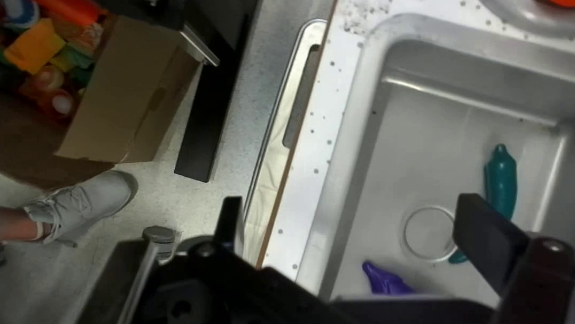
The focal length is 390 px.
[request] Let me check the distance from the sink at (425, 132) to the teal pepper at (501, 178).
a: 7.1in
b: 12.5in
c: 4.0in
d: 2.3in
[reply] d: 2.3in
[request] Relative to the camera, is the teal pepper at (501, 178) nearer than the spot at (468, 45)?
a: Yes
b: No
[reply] b: No
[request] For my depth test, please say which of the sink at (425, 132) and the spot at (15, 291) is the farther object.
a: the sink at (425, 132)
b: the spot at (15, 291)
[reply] b: the spot at (15, 291)
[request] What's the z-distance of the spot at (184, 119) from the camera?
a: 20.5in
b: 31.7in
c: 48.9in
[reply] b: 31.7in
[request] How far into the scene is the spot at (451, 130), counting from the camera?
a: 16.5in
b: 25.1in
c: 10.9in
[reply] c: 10.9in
